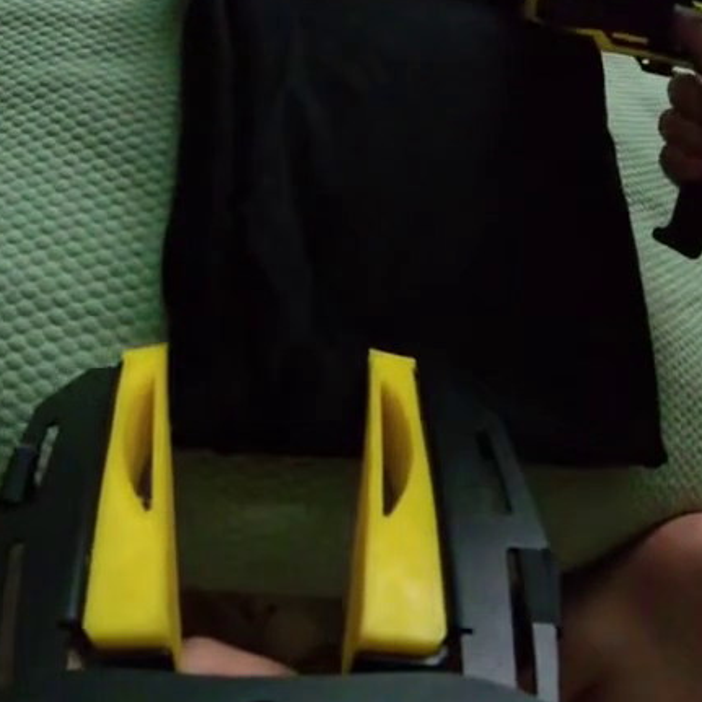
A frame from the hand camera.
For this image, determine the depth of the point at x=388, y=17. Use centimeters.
28.0
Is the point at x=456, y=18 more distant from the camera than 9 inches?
yes
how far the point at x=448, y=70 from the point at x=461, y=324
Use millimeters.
183
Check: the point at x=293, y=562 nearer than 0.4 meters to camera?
yes
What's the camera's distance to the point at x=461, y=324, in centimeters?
23.6
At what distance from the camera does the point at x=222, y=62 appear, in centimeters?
21.3
